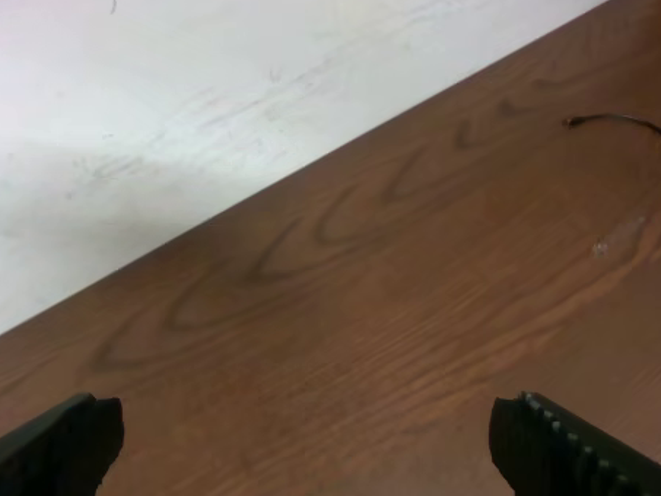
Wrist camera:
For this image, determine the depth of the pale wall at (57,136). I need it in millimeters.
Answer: approx. 407 mm
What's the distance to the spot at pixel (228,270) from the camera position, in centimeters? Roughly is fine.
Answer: approx. 57 cm
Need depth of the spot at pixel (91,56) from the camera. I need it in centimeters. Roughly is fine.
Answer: approx. 38 cm
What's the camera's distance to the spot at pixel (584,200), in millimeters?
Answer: approx. 605 mm
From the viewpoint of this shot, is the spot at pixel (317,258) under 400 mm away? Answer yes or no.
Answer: no
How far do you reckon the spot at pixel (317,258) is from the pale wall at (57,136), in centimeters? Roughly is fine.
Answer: approx. 30 cm
